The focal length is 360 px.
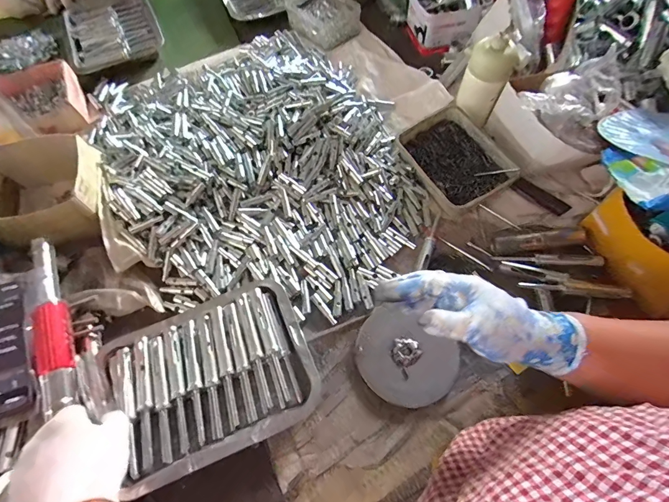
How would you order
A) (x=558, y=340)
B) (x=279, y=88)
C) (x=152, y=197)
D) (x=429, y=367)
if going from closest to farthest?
(x=558, y=340)
(x=429, y=367)
(x=152, y=197)
(x=279, y=88)

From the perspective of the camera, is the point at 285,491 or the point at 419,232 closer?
the point at 285,491

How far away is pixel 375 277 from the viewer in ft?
1.672

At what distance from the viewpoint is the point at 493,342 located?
29.6 cm

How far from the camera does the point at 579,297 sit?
465mm

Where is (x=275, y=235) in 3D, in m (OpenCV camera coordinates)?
(-0.088, -0.023, 0.539)

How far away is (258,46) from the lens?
75.2 cm

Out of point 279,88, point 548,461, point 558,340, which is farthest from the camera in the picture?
point 279,88

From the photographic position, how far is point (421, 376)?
0.442 metres

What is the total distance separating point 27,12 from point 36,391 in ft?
2.975

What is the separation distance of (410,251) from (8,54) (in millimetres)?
962

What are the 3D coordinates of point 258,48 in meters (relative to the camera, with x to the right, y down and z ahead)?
(-0.158, -0.420, 0.744)

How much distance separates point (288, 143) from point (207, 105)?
165 millimetres

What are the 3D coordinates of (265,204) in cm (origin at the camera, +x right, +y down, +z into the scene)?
(-11.2, -7.6, 57.7)

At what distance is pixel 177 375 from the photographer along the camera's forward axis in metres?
0.434

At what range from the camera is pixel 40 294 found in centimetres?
45.8

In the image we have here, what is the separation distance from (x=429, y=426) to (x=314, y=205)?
34.5cm

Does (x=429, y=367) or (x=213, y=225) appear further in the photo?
(x=213, y=225)

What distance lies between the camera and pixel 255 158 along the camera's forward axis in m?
0.586

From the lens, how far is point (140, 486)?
1.259 ft

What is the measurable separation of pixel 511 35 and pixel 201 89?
1.753 ft

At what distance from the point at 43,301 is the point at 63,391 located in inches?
4.64

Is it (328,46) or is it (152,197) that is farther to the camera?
(328,46)
